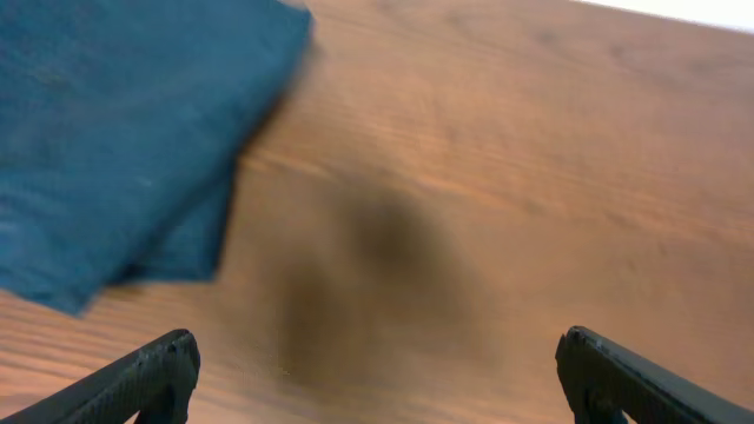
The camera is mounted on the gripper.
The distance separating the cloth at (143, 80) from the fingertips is 10.6 inches.
